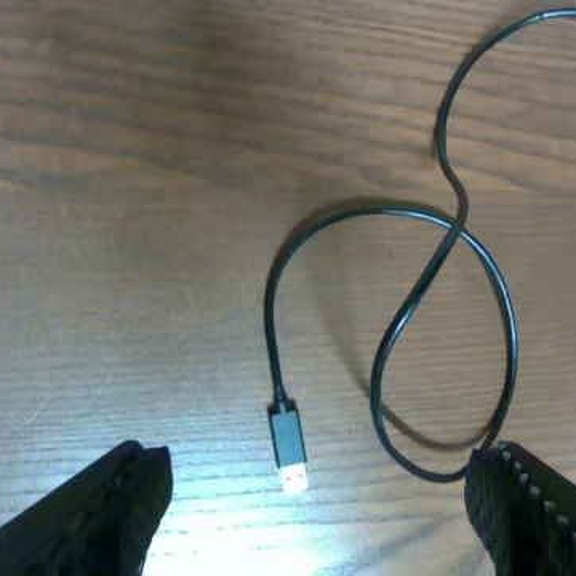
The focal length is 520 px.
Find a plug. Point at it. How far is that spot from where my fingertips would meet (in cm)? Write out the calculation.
Where the fingertips would meet: at (317, 472), depth ~ 9.5 cm
Plug: at (284, 418), depth ~ 25.5 cm
Ahead = object depth - fingertip depth = 25.5 - 9.5 = 16.0 cm
Right of the fingertips ~ -1.8 cm
Down from the fingertips ~ 3.0 cm
Distance = sqrt(ahead**2 + right**2 + down**2) = sqrt(16.0**2 + (-1.8)**2 + 3.0**2) = 16.4 cm
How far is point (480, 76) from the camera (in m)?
0.304
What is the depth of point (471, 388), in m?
0.292
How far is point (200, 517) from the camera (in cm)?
24.7
